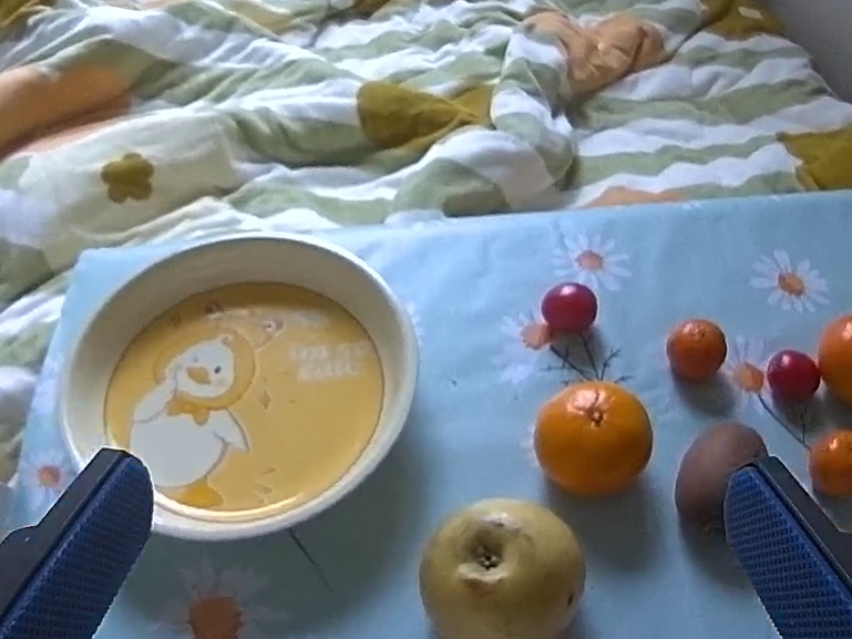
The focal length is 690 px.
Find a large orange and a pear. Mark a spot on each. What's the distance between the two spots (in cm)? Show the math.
Large orange: at (593, 437), depth: about 30.5 cm
Pear: at (500, 576), depth: about 24.5 cm
Gap across the image: about 6.3 cm
Depth gap = 30.5 - 24.5 = 6.0 cm
Distance = sqrt(gap across the image^2 + depth gap^2) = sqrt(6.3^2 + 6.0^2) = 8.7 cm
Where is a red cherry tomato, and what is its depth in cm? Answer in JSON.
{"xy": [568, 306], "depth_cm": 39.4}
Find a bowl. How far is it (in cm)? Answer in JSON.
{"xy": [401, 348], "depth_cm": 35.7}
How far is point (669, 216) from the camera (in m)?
0.485
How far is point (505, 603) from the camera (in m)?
0.240
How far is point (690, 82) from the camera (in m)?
0.970
